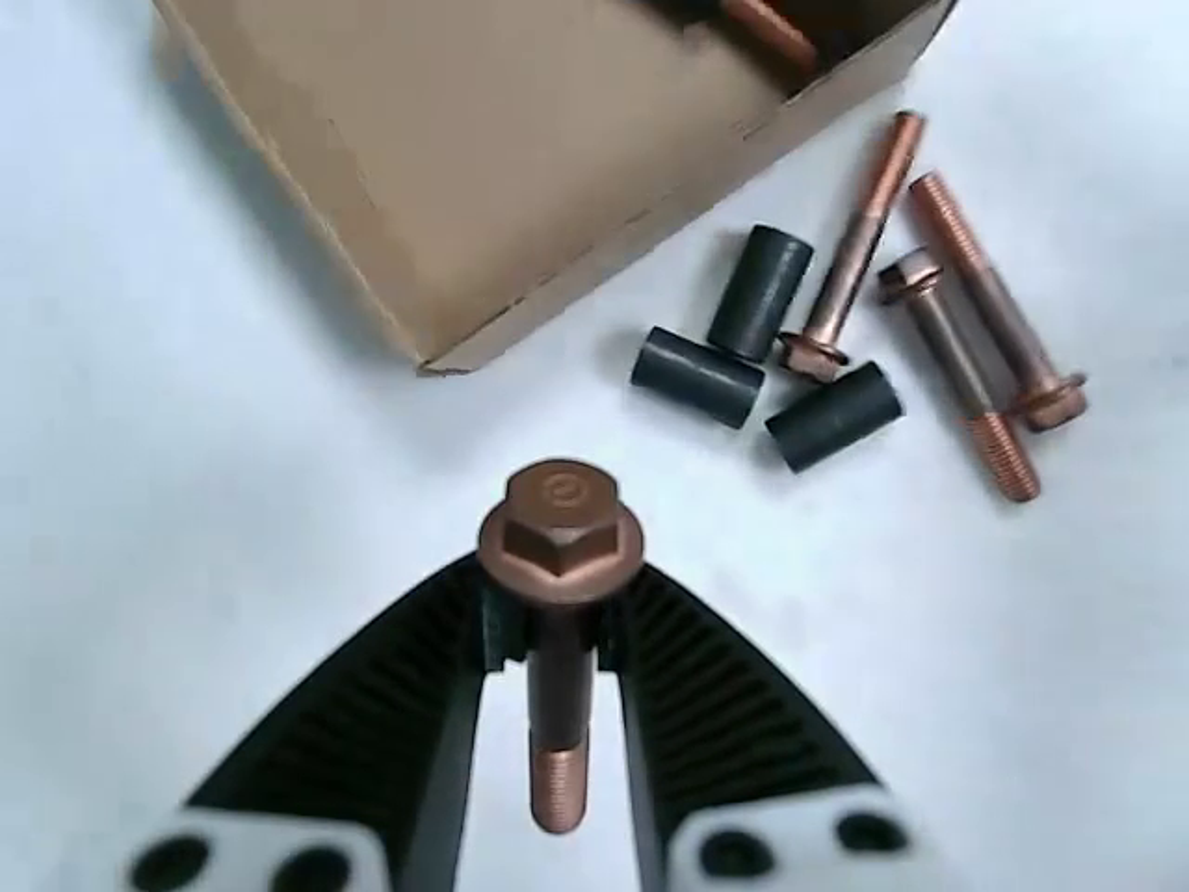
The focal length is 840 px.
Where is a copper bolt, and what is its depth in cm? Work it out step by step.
Position in the image: (1050, 400)
Opposite edges: (912, 202), (1069, 419)
Span in pixels = sqrt((1069 - 912)^2 + (419 - 202)^2) = 268 px
Real span: about 7.2 cm
Depth = focal length * real span / span in pixels = 840 * 7.2 / 268 = 22.6 cm
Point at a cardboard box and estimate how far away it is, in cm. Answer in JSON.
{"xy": [485, 157], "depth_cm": 25.4}
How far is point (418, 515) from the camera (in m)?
0.26
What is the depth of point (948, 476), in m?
0.24
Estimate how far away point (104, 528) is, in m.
0.28
